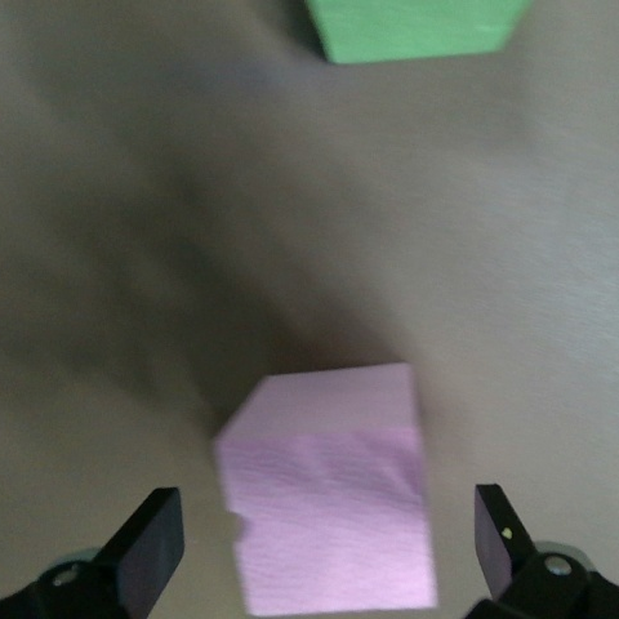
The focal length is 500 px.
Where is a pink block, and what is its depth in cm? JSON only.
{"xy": [321, 451], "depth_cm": 13.9}
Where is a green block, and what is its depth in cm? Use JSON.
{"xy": [361, 31], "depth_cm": 15.2}
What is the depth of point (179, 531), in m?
0.147
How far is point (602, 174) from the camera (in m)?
0.181
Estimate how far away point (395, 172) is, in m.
0.186
